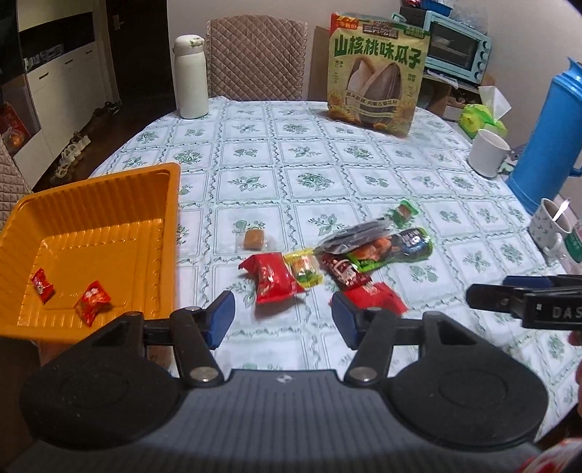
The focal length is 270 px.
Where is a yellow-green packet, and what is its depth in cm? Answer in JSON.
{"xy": [304, 269], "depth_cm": 27.6}
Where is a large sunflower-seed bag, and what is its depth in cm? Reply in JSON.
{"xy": [378, 73], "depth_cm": 44.0}
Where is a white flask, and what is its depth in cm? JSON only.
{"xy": [189, 78], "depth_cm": 47.1}
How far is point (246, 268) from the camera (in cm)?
26.7
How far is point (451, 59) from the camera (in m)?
0.956
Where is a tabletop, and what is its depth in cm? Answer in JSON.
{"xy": [327, 153], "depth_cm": 45.5}
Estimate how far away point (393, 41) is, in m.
0.385
